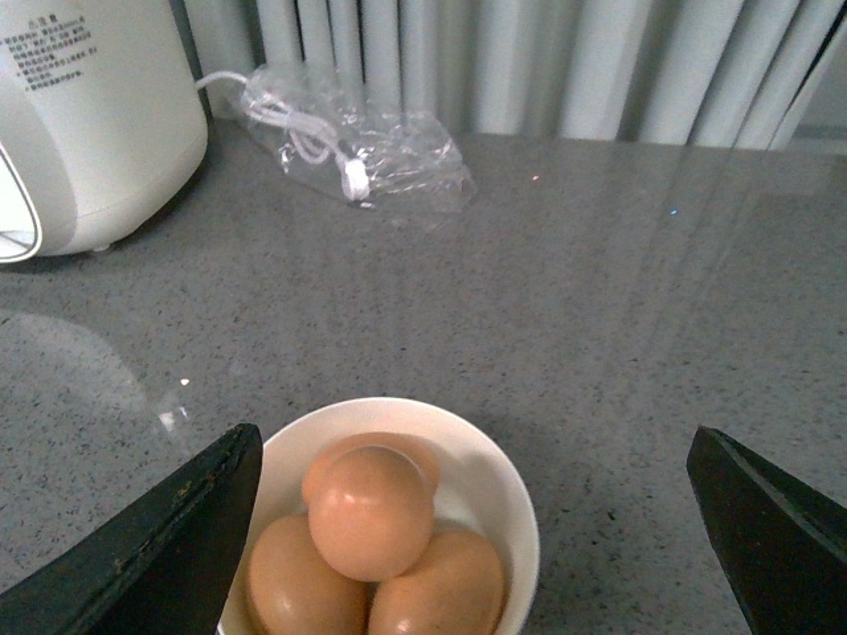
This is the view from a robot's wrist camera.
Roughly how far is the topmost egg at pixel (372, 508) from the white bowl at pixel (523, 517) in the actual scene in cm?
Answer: 6.4 cm
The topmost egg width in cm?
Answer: 4.1 cm
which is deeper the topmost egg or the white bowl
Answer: The white bowl
